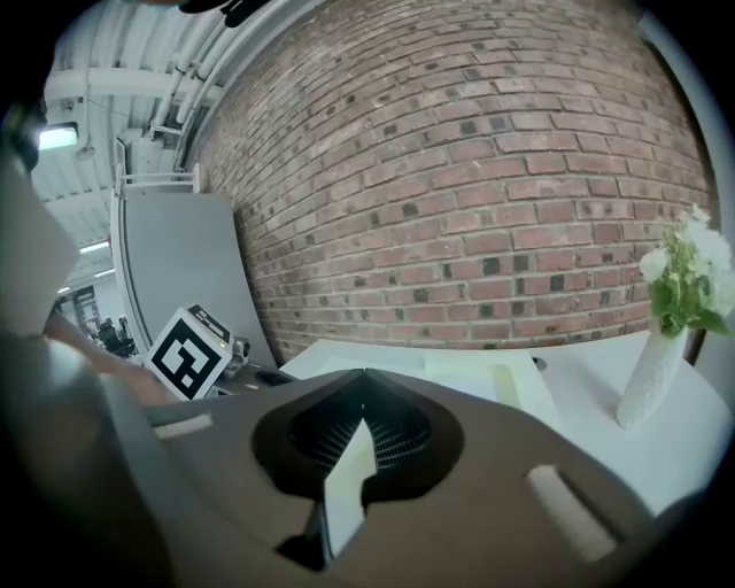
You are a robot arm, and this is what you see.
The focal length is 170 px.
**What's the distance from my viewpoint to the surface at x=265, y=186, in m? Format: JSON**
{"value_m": 0.633}

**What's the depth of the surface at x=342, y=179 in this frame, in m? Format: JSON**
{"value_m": 0.483}

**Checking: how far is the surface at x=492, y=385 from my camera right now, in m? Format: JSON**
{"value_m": 0.298}

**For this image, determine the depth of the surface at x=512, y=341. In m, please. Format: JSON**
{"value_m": 0.393}

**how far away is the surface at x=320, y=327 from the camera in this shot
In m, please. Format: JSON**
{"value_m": 0.700}

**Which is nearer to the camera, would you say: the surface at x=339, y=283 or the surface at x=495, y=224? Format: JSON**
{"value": "surface at x=495, y=224"}

